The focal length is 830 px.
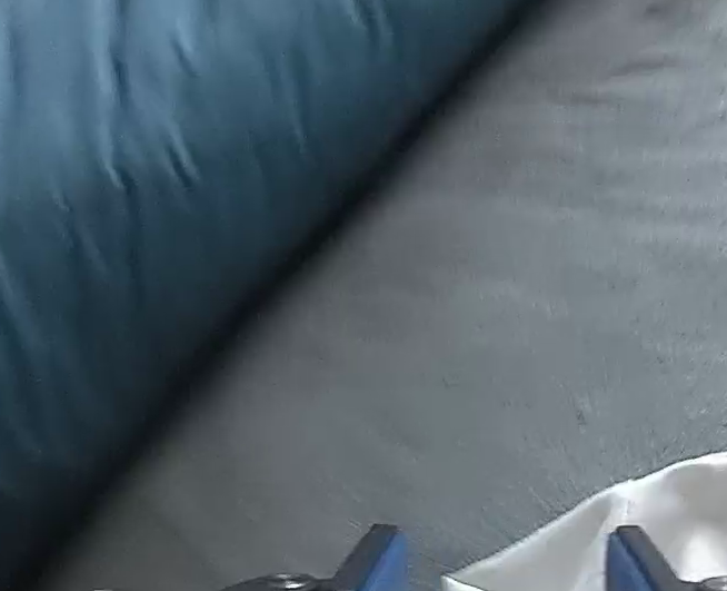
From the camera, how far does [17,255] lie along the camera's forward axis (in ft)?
1.417

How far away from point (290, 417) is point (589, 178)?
180mm

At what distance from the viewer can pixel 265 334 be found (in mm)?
471

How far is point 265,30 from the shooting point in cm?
46.6

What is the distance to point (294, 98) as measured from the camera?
45.9cm

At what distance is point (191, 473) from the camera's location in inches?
16.80

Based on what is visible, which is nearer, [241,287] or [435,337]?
[435,337]

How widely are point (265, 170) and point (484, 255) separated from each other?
5.60 inches

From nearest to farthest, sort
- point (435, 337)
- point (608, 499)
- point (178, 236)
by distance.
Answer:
point (608, 499) < point (435, 337) < point (178, 236)

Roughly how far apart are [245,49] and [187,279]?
135mm

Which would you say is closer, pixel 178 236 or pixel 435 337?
pixel 435 337

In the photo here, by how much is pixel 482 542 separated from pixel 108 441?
26.9 centimetres

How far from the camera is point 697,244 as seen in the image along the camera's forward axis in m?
0.292

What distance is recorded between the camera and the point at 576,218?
13.92 inches

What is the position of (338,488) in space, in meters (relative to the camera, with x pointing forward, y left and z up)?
(0.339, 0.011, -0.079)

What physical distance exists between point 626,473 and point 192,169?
29.2 cm

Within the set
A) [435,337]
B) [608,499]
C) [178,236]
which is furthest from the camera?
[178,236]

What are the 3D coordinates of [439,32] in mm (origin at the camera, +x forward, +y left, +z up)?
(486, -42, 159)

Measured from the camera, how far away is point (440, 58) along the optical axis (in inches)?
19.31

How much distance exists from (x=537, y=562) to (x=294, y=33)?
0.335 meters

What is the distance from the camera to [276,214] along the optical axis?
461 mm

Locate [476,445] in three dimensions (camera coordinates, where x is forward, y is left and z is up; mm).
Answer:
(302, -41, -55)
